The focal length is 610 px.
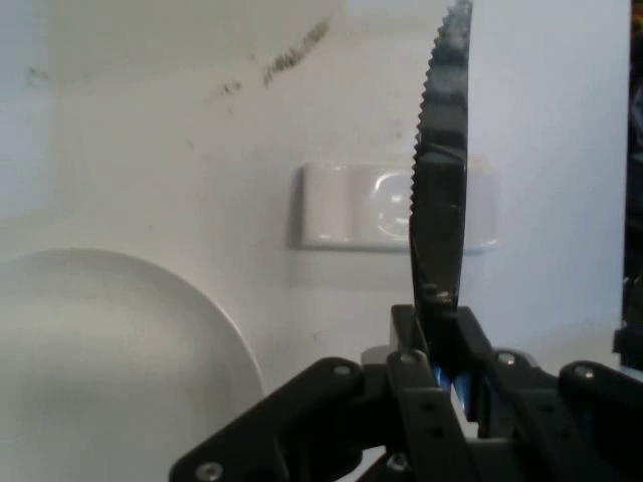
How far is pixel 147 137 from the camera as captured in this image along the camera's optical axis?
322 millimetres

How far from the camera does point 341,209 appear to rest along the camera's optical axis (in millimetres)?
318

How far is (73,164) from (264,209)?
0.331ft

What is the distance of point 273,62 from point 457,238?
0.194 m

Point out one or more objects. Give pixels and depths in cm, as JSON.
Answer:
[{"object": "serrated blade", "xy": [442, 192], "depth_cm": 17.1}]

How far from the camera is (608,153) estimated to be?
34.9cm

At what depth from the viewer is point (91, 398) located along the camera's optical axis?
316 mm

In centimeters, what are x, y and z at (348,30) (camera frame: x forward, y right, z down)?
(33.2, 1.4, -11.4)

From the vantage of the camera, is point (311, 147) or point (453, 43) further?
point (311, 147)

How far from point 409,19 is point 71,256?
0.712 feet

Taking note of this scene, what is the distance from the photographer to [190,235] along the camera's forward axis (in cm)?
32.5

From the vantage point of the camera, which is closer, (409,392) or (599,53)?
(409,392)

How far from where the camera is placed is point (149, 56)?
321 mm

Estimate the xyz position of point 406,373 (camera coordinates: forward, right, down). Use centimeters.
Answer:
(13.0, 1.8, 2.8)

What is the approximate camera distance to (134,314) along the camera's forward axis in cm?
31.5

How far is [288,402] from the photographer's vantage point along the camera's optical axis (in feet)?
0.403

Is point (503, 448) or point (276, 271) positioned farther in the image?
point (276, 271)

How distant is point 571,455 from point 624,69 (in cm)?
31.3
